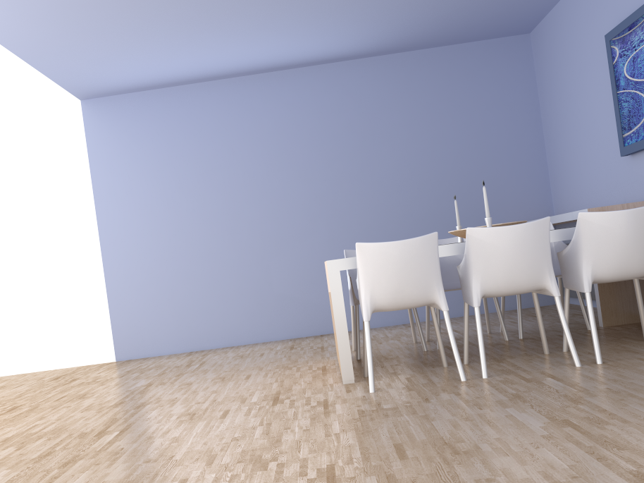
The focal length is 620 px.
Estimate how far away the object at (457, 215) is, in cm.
442.3
